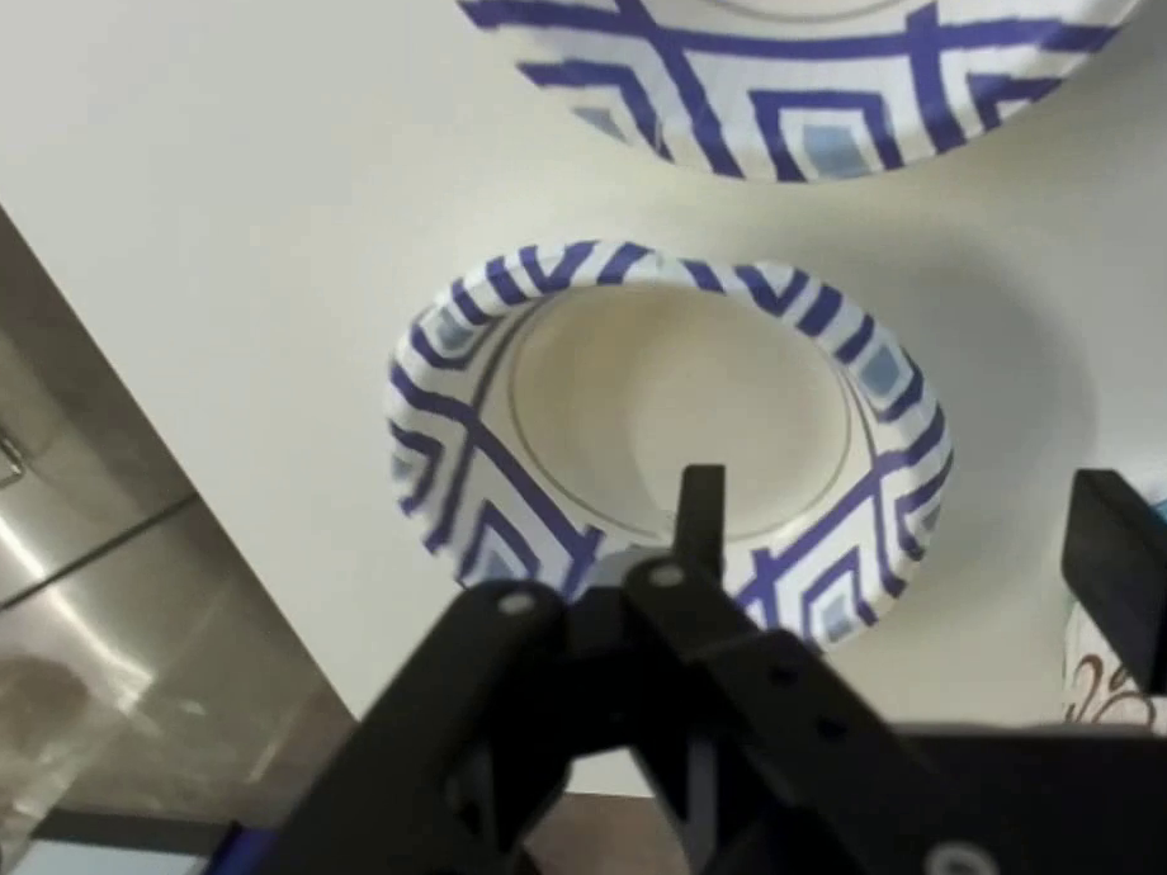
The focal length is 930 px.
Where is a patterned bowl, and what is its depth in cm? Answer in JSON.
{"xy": [606, 363], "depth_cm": 26.8}
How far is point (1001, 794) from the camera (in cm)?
8.7
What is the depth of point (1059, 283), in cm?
22.9
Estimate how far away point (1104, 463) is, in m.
0.257
